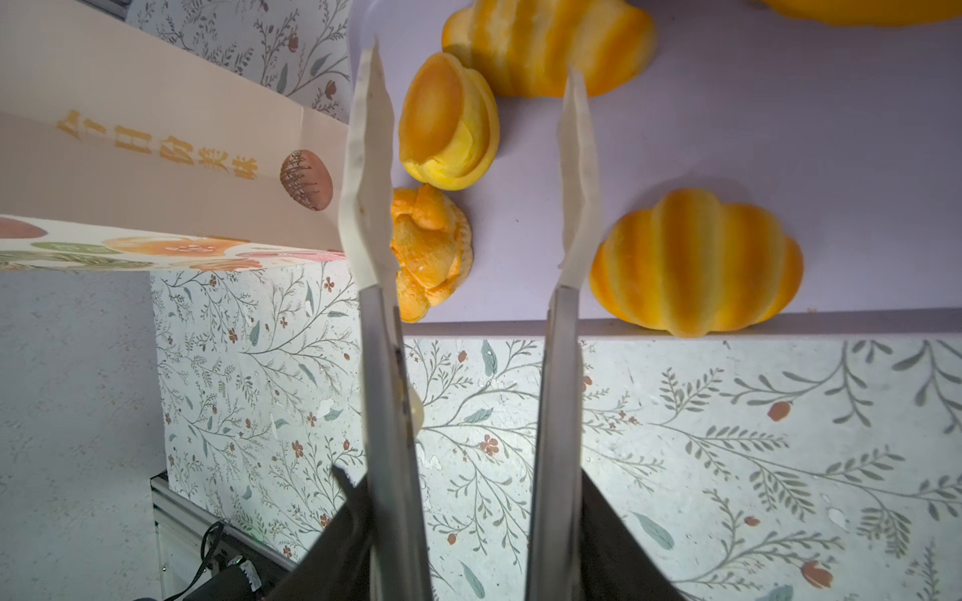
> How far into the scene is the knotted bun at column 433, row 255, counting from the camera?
around 22 centimeters
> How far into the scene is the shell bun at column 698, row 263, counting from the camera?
around 14 centimeters
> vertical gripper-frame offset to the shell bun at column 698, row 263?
3 centimeters up
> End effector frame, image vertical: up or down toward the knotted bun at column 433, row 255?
up
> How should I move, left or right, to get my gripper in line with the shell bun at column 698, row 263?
right
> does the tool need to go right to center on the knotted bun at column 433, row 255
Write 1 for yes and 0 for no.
0
